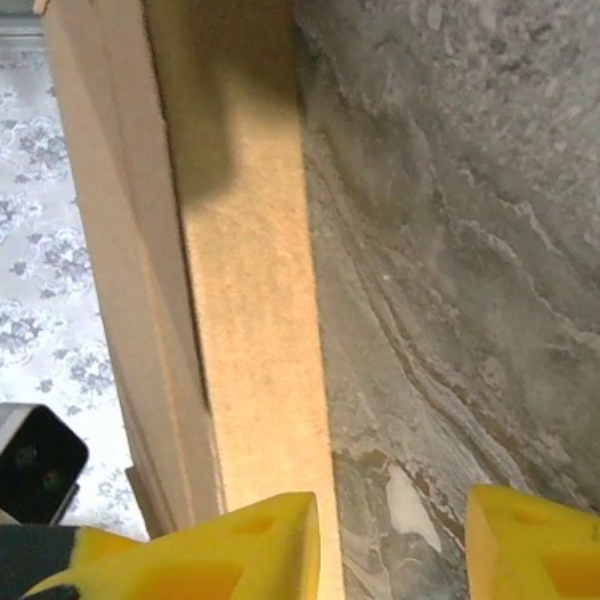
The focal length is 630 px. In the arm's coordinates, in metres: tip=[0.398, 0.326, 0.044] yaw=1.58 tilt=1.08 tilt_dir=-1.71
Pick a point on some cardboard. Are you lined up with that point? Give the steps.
Cardboard: pixel (163, 2)
Where the gripper would land if it went straight down: (513, 473)
Offset right in the picture ≈ -0.067 m
Offset up in the picture ≈ 0.079 m
Picture right, in the arm's axes = (cos(yaw), sin(yaw)) = (cos(1.58), sin(1.58)) = (-0.009, 1.000)
Picture up, in the arm's axes = (-sin(yaw), cos(yaw)) = (-1.000, -0.009)
Move = offset right · picture right + offset up · picture up = -0.067 · (-0.009, 1.000) + 0.079 · (-1.000, -0.009) = (-0.078, -0.068) m
Target = tip + move = (0.398, 0.326) + (-0.078, -0.068) = (0.320, 0.258) m
Distance to move = √((-0.078)² + (-0.068)²) = 0.103 m
Lined up (within 0.02 m)? 0.103 ≥ 0.02, so no
